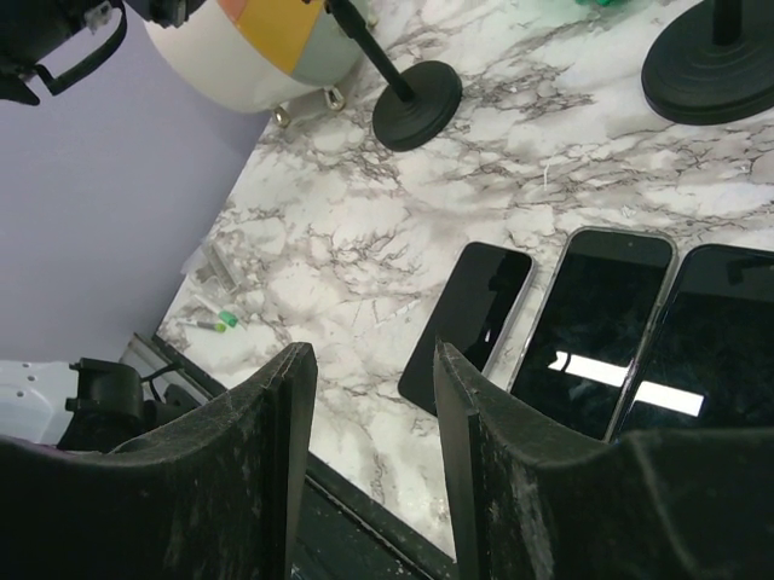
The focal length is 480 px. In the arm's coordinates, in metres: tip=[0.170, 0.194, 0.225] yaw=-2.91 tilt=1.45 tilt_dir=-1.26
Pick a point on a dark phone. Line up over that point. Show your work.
Dark phone: at (705, 375)
Going straight down, the gripper lands at: (584, 466)
Error right in the image ≈ 0.081 m
Error up in the image ≈ 0.036 m
Image right, in the arm's axes = (cos(yaw), sin(yaw)) = (cos(-2.91), sin(-2.91)) = (-0.973, -0.230)
Image up, in the arm's axes = (-sin(yaw), cos(yaw)) = (0.230, -0.973)
Move = error right × image right + error up × image up = 0.081 × (-0.973, -0.230) + 0.036 × (0.230, -0.973) = (-0.071, -0.054) m
Goal = tip + move = (0.170, 0.194) + (-0.071, -0.054) = (0.099, 0.140) m
Length of the move = √((-0.071)² + (-0.054)²) = 0.089 m
Lined up before the move (within 0.02 m)? 0.089 ≥ 0.02, so no
